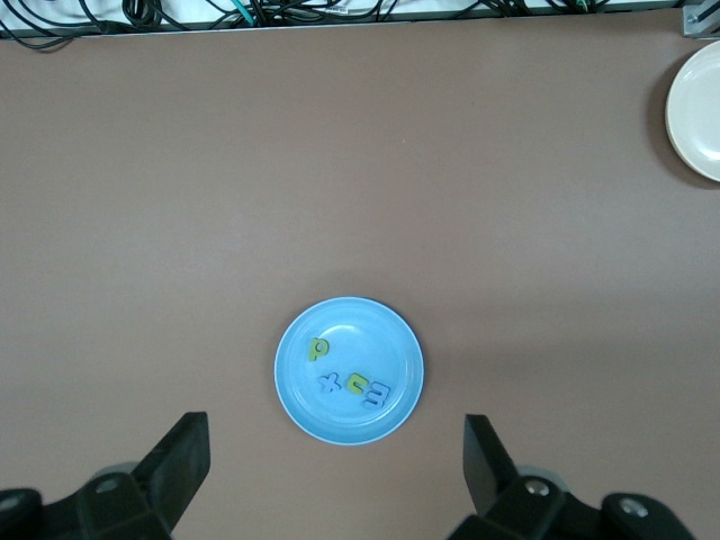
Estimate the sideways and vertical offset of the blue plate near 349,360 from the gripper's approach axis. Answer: To line the gripper up with the blue plate near 349,360 in its own frame, it should move 1.0 centimetres left and 9.4 centimetres down.
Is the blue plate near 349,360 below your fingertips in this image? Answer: No.
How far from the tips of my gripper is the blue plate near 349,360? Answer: The distance from the fingertips to the blue plate near 349,360 is 44.0 centimetres.
